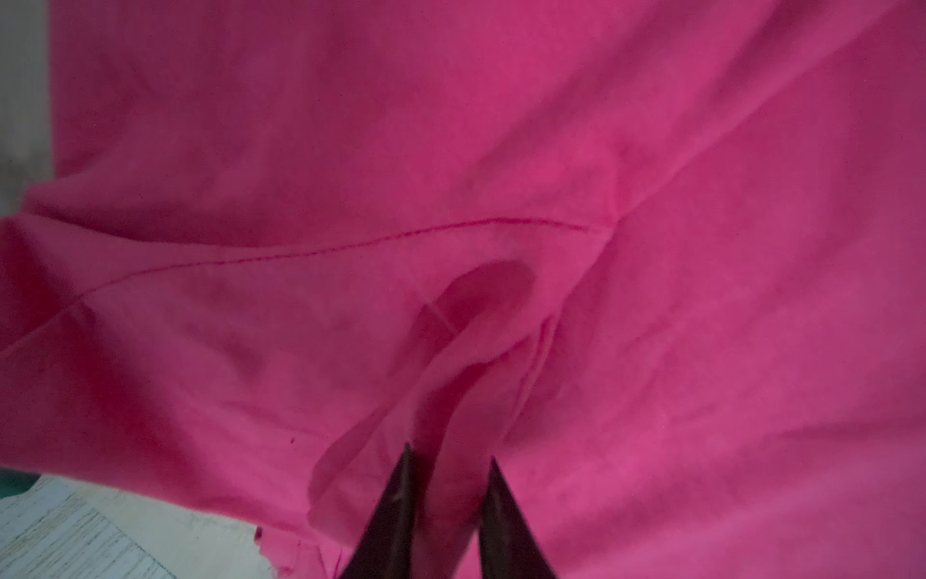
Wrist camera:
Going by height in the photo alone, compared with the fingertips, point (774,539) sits lower.
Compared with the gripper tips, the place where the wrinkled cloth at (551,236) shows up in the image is higher.
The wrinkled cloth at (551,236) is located 6.9 cm from the end effector's fingertips.
